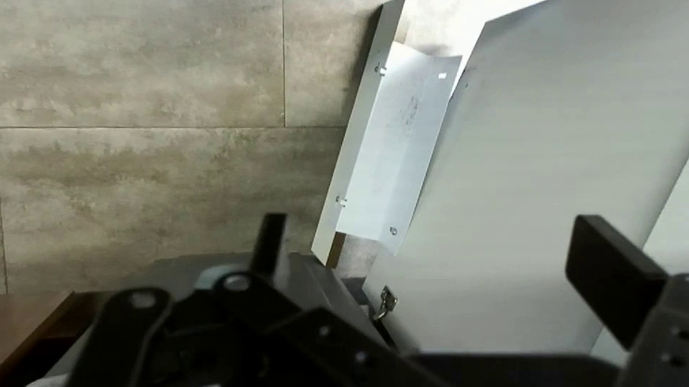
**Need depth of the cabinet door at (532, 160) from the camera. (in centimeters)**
50.9 centimetres

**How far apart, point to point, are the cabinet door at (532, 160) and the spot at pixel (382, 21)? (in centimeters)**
44.0 centimetres

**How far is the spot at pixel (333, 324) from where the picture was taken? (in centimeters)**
9.5 centimetres

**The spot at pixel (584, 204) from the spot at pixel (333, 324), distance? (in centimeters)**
36.8 centimetres

